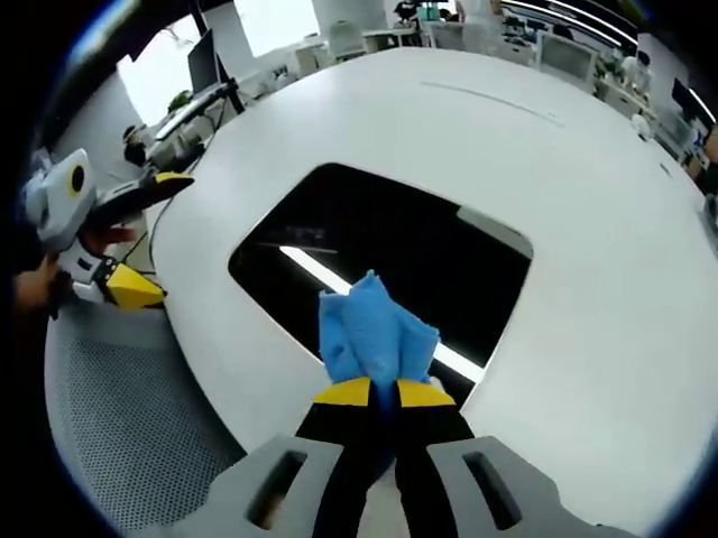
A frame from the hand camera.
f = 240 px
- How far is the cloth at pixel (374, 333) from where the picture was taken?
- It's 4.8 inches away.
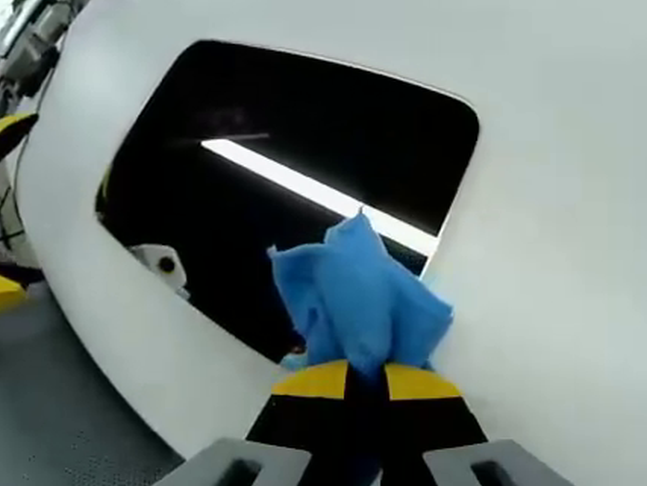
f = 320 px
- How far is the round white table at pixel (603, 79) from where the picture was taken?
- It's 5.0 inches away.
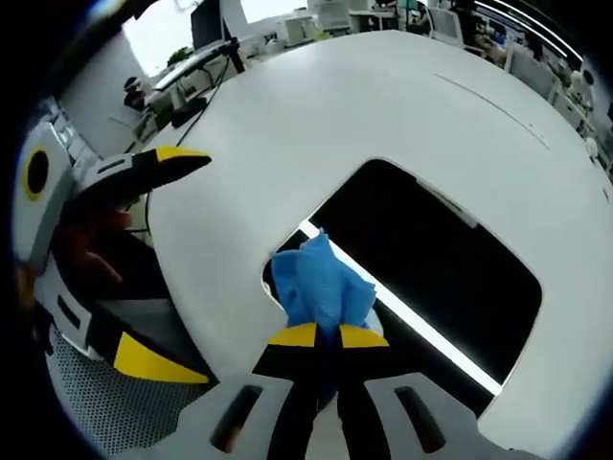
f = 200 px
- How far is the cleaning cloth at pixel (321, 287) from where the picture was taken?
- It's 4.8 inches away.
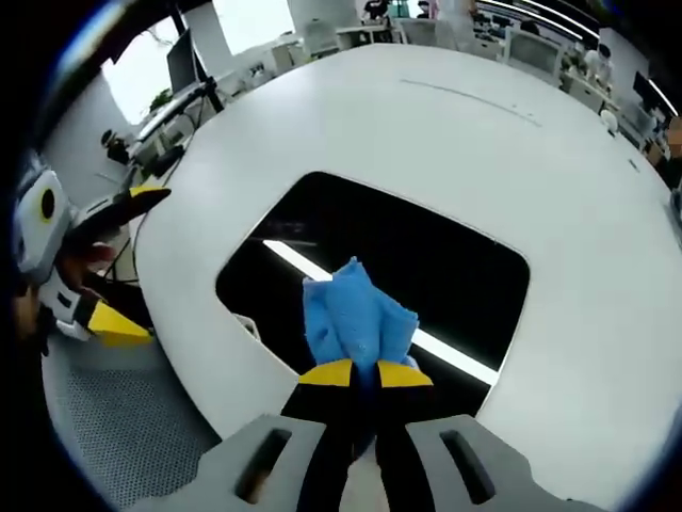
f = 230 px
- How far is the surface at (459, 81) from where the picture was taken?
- It's 13.6 inches away.
